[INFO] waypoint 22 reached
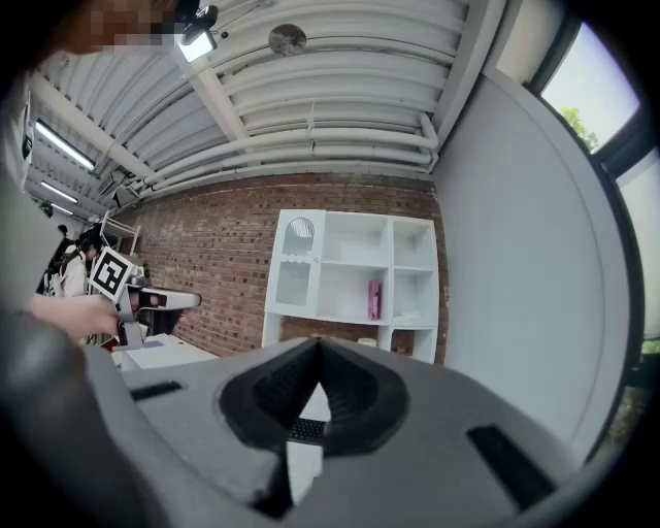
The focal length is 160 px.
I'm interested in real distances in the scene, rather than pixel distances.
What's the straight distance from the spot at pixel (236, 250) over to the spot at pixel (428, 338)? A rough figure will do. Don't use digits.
one hundred sixty centimetres
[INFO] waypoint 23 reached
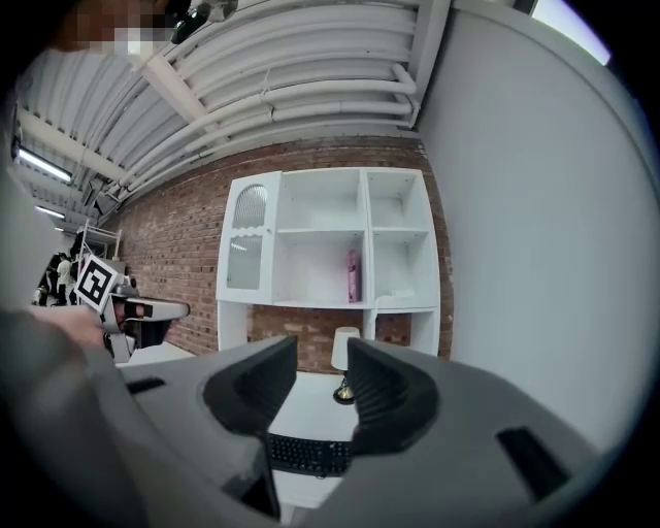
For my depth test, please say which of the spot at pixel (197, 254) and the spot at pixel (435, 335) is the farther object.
the spot at pixel (197, 254)
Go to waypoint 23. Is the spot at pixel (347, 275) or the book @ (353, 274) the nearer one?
the book @ (353, 274)
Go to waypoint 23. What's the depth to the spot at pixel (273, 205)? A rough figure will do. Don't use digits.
sixty-seven centimetres
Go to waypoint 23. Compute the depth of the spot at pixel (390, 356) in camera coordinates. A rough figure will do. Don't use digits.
seven centimetres
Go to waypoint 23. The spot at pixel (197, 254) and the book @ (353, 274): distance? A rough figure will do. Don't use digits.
one hundred twenty-two centimetres
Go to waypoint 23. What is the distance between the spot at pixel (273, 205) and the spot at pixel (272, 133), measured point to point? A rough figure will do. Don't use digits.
eighty-five centimetres
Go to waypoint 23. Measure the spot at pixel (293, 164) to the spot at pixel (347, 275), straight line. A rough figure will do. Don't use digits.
ninety-two centimetres
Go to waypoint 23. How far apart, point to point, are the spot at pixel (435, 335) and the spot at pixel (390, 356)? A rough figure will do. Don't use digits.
sixty-eight centimetres
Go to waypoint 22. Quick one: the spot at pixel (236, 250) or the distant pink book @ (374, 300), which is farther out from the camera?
the spot at pixel (236, 250)
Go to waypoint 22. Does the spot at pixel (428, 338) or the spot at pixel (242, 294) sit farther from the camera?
the spot at pixel (242, 294)
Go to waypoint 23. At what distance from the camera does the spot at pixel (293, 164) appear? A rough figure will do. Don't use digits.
one hundred six centimetres
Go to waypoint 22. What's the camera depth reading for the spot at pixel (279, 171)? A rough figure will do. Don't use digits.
one hundred forty-one centimetres
